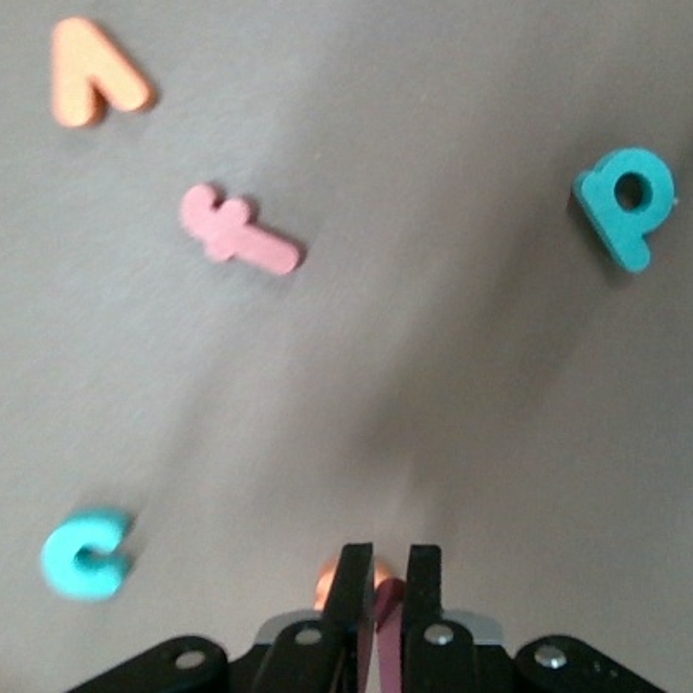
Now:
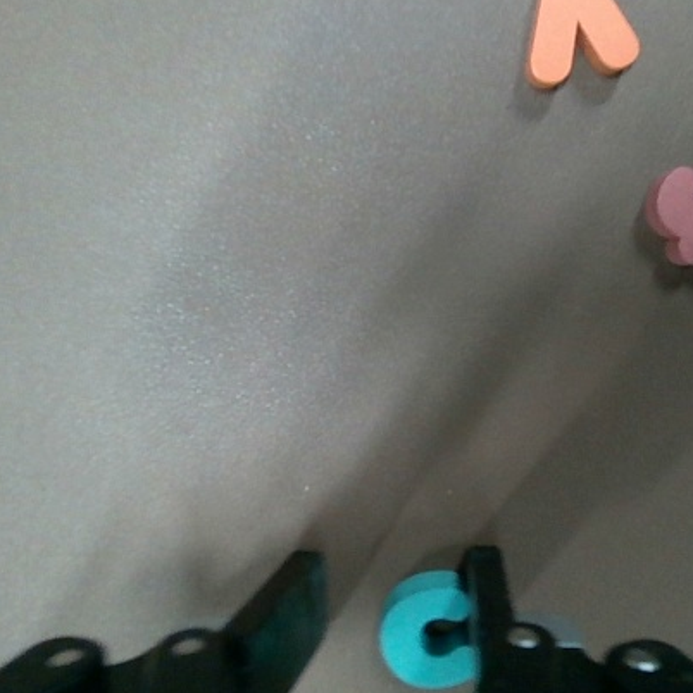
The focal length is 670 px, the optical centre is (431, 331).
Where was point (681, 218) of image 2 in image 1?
[204, 225]
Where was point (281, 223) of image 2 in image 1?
out of view
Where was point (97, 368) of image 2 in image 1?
out of view
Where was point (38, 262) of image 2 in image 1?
out of view
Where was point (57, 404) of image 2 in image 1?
out of view
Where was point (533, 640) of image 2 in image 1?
on the gripper
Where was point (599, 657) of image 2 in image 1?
on the gripper
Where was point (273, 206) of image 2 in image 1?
out of view
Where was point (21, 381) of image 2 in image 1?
out of view
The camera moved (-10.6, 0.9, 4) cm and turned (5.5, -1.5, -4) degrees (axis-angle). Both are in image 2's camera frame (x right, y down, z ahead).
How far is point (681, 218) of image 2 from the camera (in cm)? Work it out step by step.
In image 1: (204, 225)
Lens distortion: small
With the camera's turn undone = (204, 225) rotated by (-5.5, 1.5, 4) degrees = (231, 276)
Shift in x = 231 - 681 = -450 px
Pixels from centre = 231 - 431 = -200 px
Depth = (focal length * move right - pixels from centre * move ahead) / shift = (670 * (-10.6) - (-200) * 4) / (-450) = (-7102 - (-800)) / (-450) = -6302 / (-450) = 14.0 cm
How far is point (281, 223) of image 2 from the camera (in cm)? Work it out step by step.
In image 1: out of view, so can't triangulate
Depth by eye: about 14.2 cm
